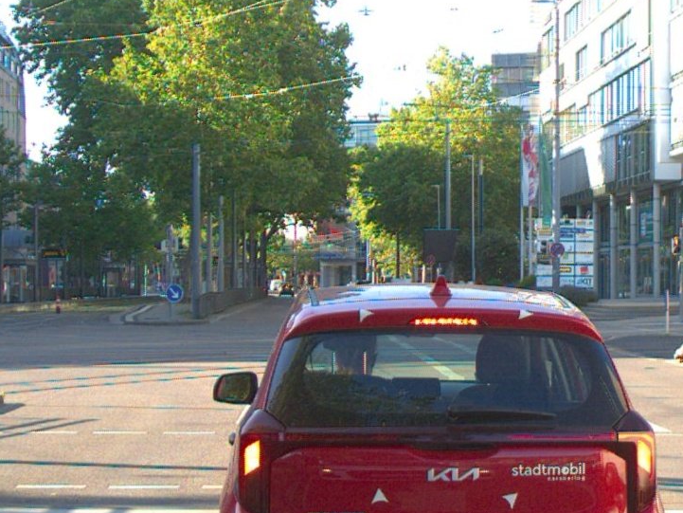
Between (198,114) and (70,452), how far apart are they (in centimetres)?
5180

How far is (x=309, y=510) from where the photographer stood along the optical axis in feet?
16.6

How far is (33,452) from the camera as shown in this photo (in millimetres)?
13547

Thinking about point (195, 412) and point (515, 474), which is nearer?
point (515, 474)

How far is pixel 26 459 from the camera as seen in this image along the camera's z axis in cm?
1325

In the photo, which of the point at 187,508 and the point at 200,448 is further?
the point at 200,448

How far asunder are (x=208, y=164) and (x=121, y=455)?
5198 centimetres

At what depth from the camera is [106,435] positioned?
15.1 meters

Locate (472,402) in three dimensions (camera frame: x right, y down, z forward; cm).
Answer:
(44, 47, 515)

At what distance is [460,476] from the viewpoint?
5001mm

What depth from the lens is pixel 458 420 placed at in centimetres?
510

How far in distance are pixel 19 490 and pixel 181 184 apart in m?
53.5

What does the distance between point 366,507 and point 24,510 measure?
566 cm

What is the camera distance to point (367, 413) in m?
5.15

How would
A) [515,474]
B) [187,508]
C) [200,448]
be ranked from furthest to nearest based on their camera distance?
[200,448], [187,508], [515,474]

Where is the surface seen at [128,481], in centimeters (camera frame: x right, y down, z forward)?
(-161, 162, 1175)

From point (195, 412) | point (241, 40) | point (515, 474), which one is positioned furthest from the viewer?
point (241, 40)

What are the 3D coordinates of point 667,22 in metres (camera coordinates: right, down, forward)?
(16.10, -11.03, 74.70)

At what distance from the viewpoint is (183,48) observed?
63234 mm

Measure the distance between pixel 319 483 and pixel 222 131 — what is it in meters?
65.6

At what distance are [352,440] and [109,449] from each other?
9.24 m

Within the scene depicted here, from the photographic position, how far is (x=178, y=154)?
210ft
